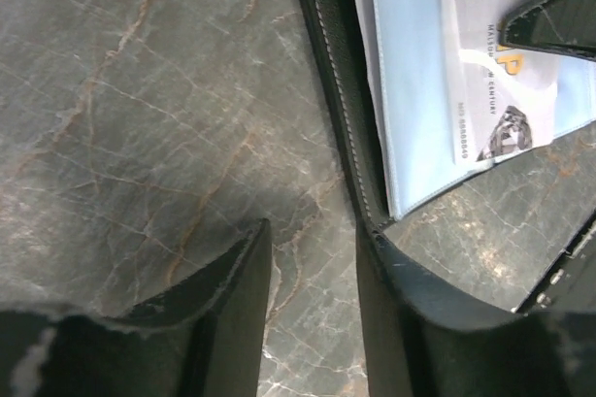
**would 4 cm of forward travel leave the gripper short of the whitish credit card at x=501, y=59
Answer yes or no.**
yes

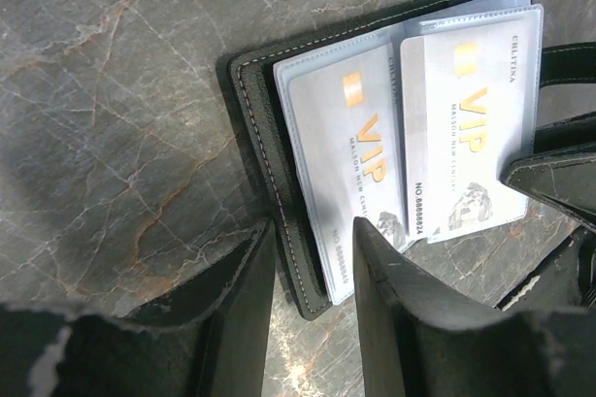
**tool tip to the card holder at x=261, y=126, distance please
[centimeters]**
4.0 cm

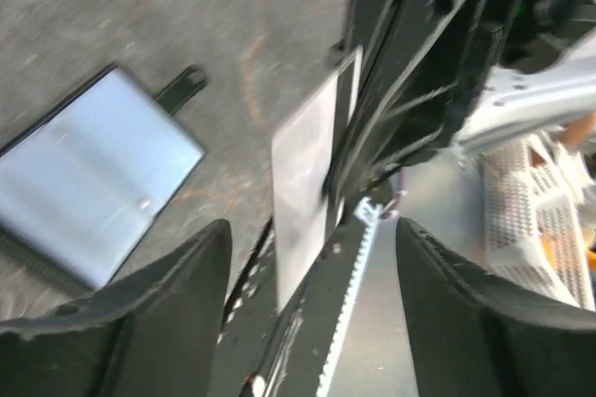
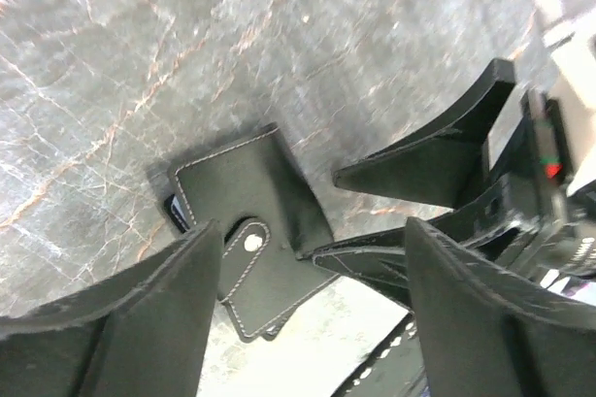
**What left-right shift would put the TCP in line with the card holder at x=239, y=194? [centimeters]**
left 3.9 cm

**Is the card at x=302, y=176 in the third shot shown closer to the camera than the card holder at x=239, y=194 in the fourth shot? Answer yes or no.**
yes

